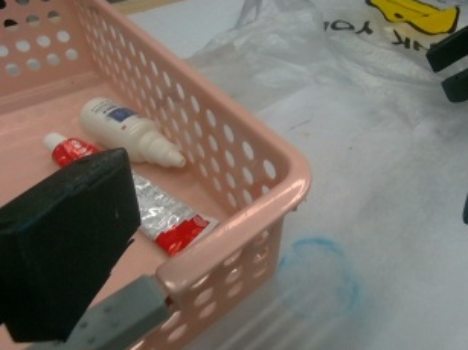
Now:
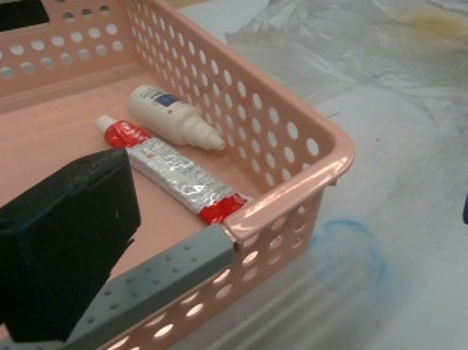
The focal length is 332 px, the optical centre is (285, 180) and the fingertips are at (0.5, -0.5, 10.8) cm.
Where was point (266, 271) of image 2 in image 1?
[226, 304]
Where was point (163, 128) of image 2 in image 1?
[118, 145]
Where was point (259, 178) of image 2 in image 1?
[222, 198]
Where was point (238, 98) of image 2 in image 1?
[193, 113]
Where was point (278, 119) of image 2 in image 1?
[233, 138]
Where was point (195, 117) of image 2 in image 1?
[153, 133]
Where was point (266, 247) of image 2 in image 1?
[221, 282]
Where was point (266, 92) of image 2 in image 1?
[218, 108]
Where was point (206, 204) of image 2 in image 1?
[163, 229]
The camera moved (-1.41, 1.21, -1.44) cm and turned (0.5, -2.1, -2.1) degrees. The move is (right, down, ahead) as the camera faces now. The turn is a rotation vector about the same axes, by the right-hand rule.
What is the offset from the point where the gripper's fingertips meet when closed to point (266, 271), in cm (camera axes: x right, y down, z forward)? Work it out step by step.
Same point in image 1: (226, 304)
Lens distortion: small
With the camera's turn undone = (226, 304) rotated by (-0.5, 2.1, 2.1) degrees = (234, 305)
Parallax in y = 305 - 271 = 34 px
Pixels from centre = 305 - 180 = 125 px
Depth = (focal length * move down - pixels from centre * move ahead) / parallax = (332 * 1.21 - 125 * (-1.44)) / 34 = (401.72 - (-180)) / 34 = 581.72 / 34 = 17.1 cm
Right of the camera = (x - centre x) * depth / focal length = (266 - 285) * 17.1 / 332 = -1.0 cm
Down from the camera = (y - centre y) * depth / focal length = (271 - 180) * 17.1 / 332 = 4.7 cm
From the fingertips = (right, down, depth) - fingertips = (-1.0, 4.7, 17.1) - (0.5, -0.5, 10.8) = (-1.5, 5.2, 6.3) cm
Between the fingers? no
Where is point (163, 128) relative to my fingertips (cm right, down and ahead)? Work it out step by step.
Same point in image 1: (118, 145)
Lens distortion: small
With the camera's turn undone = (118, 145) rotated by (-0.5, 2.1, 2.1) degrees = (134, 143)
Parallax in x = 134 - 163 = -29 px
Pixels from centre = 134 - 285 = -151 px
Depth = (focal length * move right - pixels from centre * move ahead) / parallax = (332 * (-1.41) - (-151) * (-1.44)) / (-29) = (-468.12 - 217.44) / (-29) = -685.56 / (-29) = 23.6 cm
Right of the camera = (x - centre x) * depth / focal length = (163 - 285) * 23.6 / 332 = -8.7 cm
Down from the camera = (y - centre y) * depth / focal length = (128 - 180) * 23.6 / 332 = -3.7 cm
From the fingertips = (right, down, depth) - fingertips = (-8.7, -3.7, 23.6) - (0.5, -0.5, 10.8) = (-9.2, -3.2, 12.8) cm
Between the fingers? no
